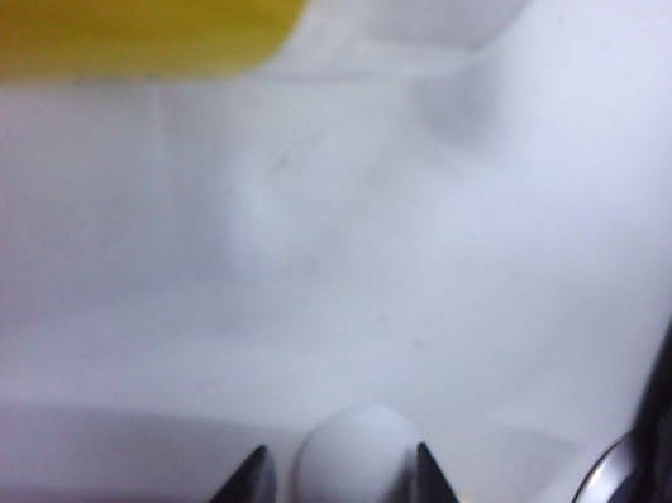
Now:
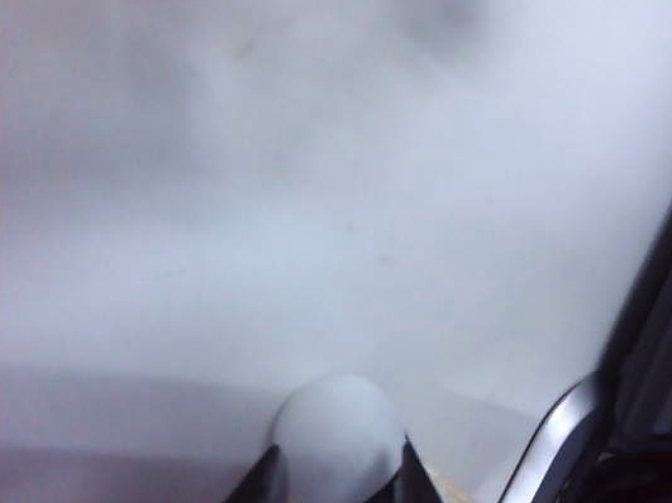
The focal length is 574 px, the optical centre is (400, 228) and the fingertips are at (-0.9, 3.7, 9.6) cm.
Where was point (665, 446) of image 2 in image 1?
out of view
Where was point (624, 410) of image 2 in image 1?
[664, 474]
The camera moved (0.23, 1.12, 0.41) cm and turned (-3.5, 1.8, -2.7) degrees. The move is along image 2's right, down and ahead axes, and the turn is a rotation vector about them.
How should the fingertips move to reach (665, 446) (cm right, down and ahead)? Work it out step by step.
In image 1: out of view, so can't triangulate
Estimated depth: about 19.9 cm
Right of the camera = (x - centre x) * depth / focal length = (665 - 400) * 19.9 / 574 = 9.2 cm
Down from the camera = (y - centre y) * depth / focal length = (446 - 228) * 19.9 / 574 = 7.6 cm
Offset = (right, down, depth) - fingertips = (9.2, 7.6, 19.9) - (-0.9, 3.7, 9.6) = (10.1, 3.9, 10.3) cm
If I closed now, would that point be between the fingertips? no
